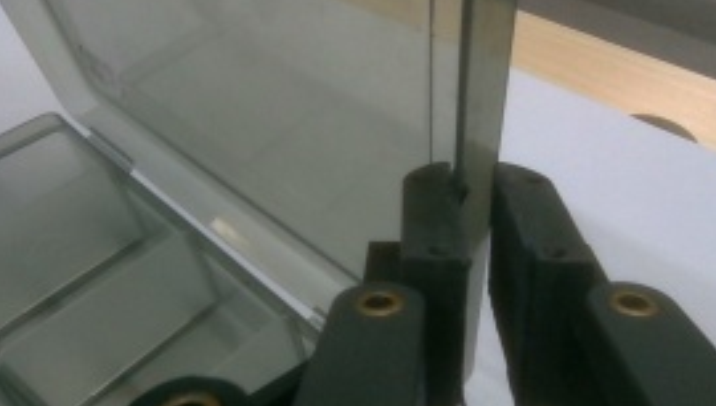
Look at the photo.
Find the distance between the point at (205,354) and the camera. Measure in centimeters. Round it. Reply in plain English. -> It's roughly 21cm from the lens.
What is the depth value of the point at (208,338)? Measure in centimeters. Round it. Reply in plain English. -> About 21cm.
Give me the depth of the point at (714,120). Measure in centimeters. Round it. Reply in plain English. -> I'd estimate 31cm.
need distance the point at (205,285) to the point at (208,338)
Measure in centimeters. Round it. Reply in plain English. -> They're about 2cm apart.
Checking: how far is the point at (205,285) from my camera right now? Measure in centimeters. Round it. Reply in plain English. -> 22cm, roughly.
